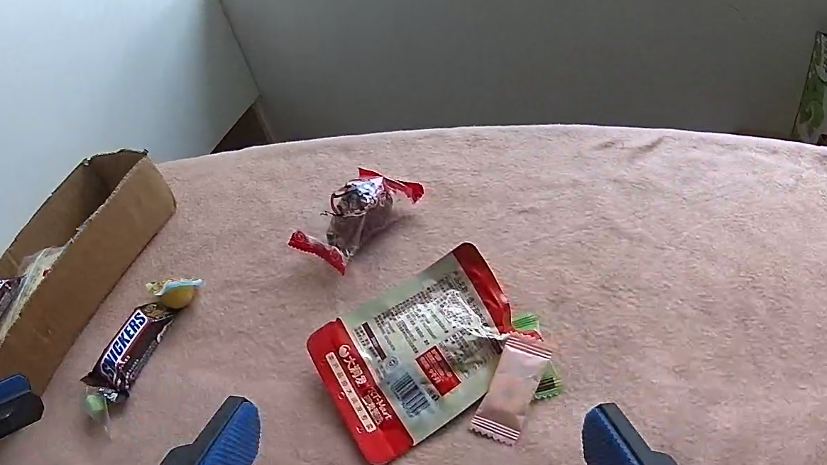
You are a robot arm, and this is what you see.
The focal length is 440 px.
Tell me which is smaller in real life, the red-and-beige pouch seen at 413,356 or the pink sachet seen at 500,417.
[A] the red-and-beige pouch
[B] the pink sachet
B

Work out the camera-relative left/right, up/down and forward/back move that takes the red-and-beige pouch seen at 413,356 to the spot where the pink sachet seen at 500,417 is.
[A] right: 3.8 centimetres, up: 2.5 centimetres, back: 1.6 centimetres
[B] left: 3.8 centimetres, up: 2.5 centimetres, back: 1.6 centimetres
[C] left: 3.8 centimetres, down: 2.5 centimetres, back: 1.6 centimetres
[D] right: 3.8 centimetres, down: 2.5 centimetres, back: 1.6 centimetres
D

